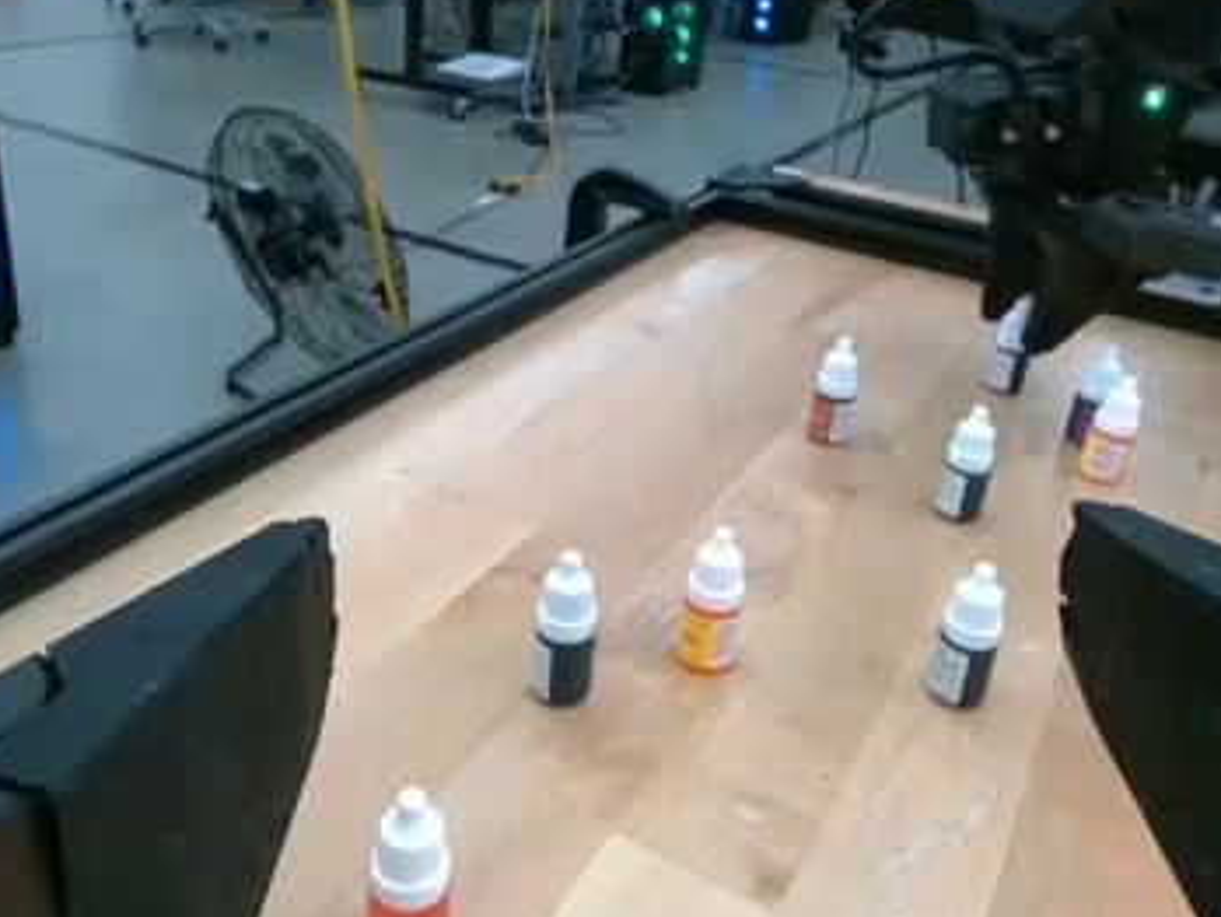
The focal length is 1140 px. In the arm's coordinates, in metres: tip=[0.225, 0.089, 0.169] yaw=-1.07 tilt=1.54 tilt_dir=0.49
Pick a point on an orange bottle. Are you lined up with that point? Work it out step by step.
Orange bottle: pixel (411, 869)
Where the gripper would land if lowered straight down: below the image
Gap right in the image: about -0.036 m
Gap up in the image: about 0.096 m
Image right, in the arm's axes = (cos(yaw), sin(yaw)) = (cos(-1.07), sin(-1.07)) = (0.480, -0.877)
Image up, in the arm's axes = (-sin(yaw), cos(yaw)) = (0.877, 0.480)
Move = gap right * image right + gap up * image up = -0.036 * (0.480, -0.877) + 0.096 * (0.877, 0.480) = (0.067, 0.078) m
New position = tip + move = (0.225, 0.089) + (0.067, 0.078) = (0.292, 0.167) m
Length of the move = sqrt(0.067^2 + 0.078^2) = 0.103 m
Lined up (within 0.02 m)? 0.103 >= 0.02, so no
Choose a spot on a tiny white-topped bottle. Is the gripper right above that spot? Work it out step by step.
Tiny white-topped bottle: pixel (970, 456)
Where the gripper would land if lowered straight down: below the image
Gap right in the image: about 0.159 m
Gap up in the image: about 0.314 m
Image right, in the arm's axes = (cos(yaw), sin(yaw)) = (cos(-1.07), sin(-1.07)) = (0.480, -0.877)
Image up, in the arm's axes = (-sin(yaw), cos(yaw)) = (0.877, 0.480)
Move = gap right * image right + gap up * image up = 0.159 * (0.480, -0.877) + 0.314 * (0.877, 0.480) = (0.352, 0.011) m
New position = tip + move = (0.225, 0.089) + (0.352, 0.011) = (0.577, 0.100) m
Length of the move = sqrt(0.352^2 + 0.011^2) = 0.352 m
Lined up (within 0.02 m)? 0.352 >= 0.02, so no
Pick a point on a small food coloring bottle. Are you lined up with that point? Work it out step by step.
Small food coloring bottle: pixel (722, 568)
Where the gripper would land if lowered straight down: below the image
Gap right in the image: about 0.046 m
Gap up in the image: about 0.214 m
Image right, in the arm's axes = (cos(yaw), sin(yaw)) = (cos(-1.07), sin(-1.07)) = (0.480, -0.877)
Image up, in the arm's axes = (-sin(yaw), cos(yaw)) = (0.877, 0.480)
Move = gap right * image right + gap up * image up = 0.046 * (0.480, -0.877) + 0.214 * (0.877, 0.480) = (0.210, 0.062) m
New position = tip + move = (0.225, 0.089) + (0.210, 0.062) = (0.435, 0.151) m
Length of the move = sqrt(0.210^2 + 0.062^2) = 0.219 m
Lined up (within 0.02 m)? 0.219 >= 0.02, so no
